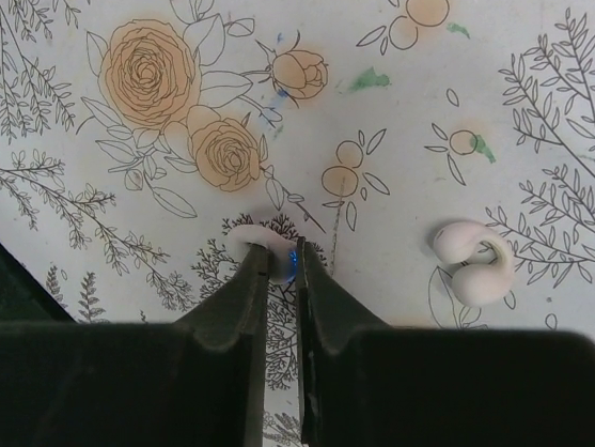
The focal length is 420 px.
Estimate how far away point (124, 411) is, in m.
0.03
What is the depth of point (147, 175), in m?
0.17
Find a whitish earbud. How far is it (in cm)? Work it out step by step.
Position in the image: (478, 284)
Endpoints: (459, 222), (495, 299)
Apparent span = √((495 - 459)² + (299 - 222)²) = 85 px
True span ≈ 2.6 cm
Depth = focal length × true span / apparent span = 420 × 2.6 / 85 = 12.8 cm
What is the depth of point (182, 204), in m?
0.17
